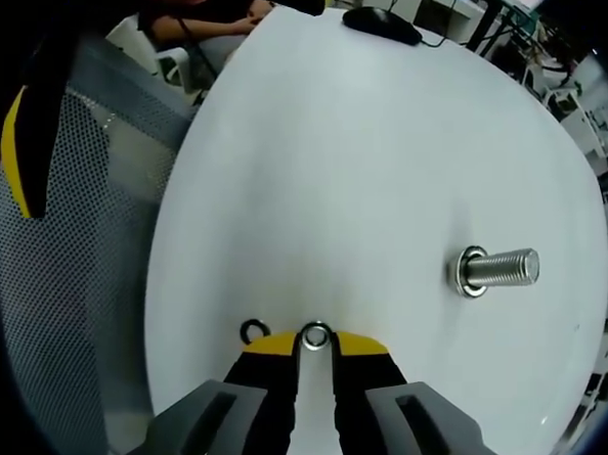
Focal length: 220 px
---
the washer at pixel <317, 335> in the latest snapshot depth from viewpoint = 12.0 cm
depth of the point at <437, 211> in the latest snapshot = 13.6 cm
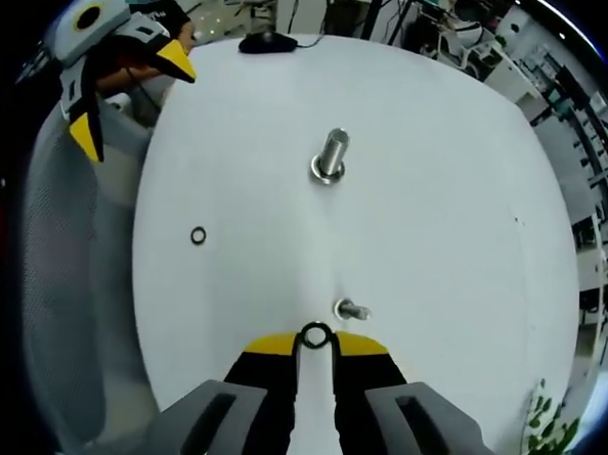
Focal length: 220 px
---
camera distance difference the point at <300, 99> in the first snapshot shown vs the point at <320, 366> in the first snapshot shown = 4.5 cm
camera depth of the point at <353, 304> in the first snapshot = 12.4 cm
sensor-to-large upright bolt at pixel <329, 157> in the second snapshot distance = 19.1 cm
